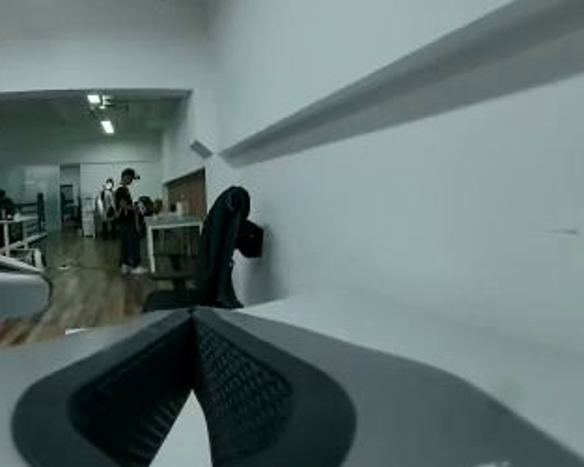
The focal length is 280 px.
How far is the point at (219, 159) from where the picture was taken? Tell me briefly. Somewhere near 8.4 feet.
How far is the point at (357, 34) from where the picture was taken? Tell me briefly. Somewhere near 2.8 feet.
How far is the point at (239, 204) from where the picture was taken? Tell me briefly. Somewhere near 5.7 feet.
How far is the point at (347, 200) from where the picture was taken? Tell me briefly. Somewhere near 4.3 feet.
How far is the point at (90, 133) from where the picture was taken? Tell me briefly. Somewhere near 12.7 feet.
